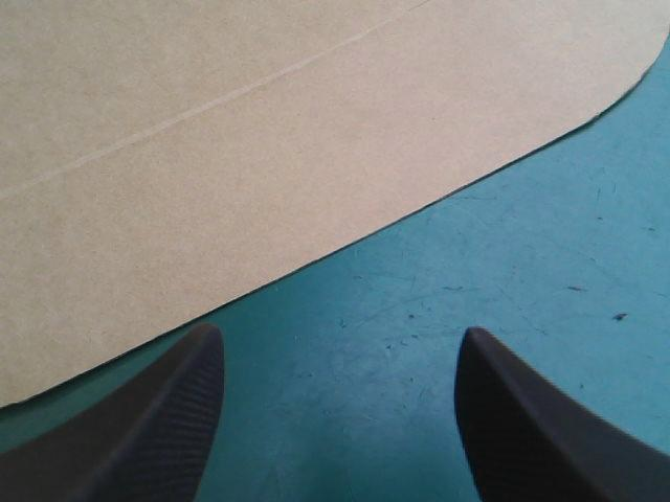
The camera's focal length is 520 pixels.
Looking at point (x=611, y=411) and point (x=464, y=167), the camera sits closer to point (x=611, y=411).
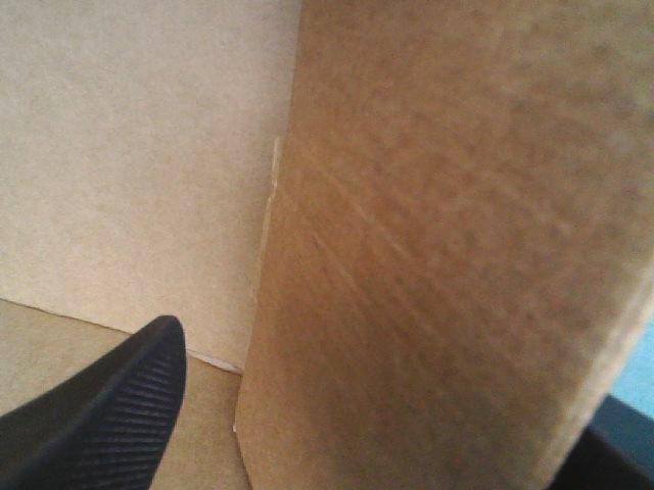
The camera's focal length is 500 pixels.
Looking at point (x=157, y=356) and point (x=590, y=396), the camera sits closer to point (x=590, y=396).
